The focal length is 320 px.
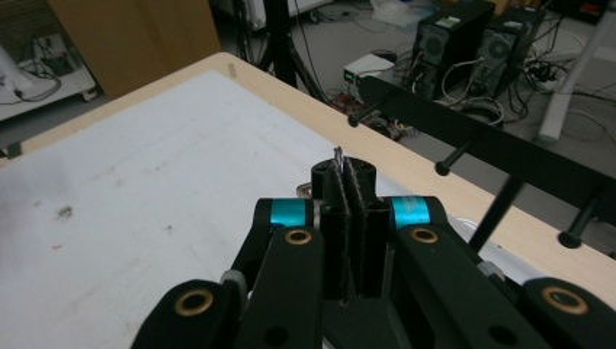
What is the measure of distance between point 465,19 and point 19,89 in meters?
2.260

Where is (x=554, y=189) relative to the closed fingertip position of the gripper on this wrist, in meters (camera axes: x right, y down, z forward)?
(0.128, 0.002, 0.062)

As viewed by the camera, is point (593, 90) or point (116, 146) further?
point (593, 90)

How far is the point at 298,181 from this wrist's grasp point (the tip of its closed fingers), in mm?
309

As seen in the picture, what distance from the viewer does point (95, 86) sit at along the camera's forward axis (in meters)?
1.763

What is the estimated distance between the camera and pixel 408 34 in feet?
6.802

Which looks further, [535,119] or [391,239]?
[535,119]

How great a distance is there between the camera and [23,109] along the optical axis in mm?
1634

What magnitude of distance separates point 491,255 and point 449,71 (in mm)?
1384

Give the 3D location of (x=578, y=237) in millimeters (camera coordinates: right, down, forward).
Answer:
(120, 28, 139)

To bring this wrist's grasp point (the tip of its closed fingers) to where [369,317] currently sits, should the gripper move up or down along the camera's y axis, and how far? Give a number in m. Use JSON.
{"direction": "down", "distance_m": 0.129}

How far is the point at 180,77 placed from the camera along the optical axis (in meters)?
0.656

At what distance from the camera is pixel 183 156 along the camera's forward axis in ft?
1.553

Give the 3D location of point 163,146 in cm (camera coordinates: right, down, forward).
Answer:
(-22.5, -4.4, 49.2)

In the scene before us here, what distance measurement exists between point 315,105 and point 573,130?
144.0 centimetres

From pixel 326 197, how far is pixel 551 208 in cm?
132.8

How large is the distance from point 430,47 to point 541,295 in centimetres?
157.7

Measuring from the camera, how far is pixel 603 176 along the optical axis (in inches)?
6.08

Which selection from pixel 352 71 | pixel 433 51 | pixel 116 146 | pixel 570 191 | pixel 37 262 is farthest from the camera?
pixel 352 71

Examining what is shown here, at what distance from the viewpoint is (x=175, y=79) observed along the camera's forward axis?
25.79 inches

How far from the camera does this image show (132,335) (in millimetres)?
305

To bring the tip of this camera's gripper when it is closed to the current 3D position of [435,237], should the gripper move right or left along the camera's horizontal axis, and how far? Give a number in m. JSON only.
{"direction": "right", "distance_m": 0.019}

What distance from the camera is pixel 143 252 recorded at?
366 millimetres

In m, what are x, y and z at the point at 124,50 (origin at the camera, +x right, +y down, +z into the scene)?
(-0.963, -0.650, 1.647)

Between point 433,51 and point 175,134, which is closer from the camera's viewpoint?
point 175,134

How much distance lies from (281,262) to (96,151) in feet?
1.794

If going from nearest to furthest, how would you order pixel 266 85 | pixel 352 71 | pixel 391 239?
pixel 391 239 → pixel 266 85 → pixel 352 71
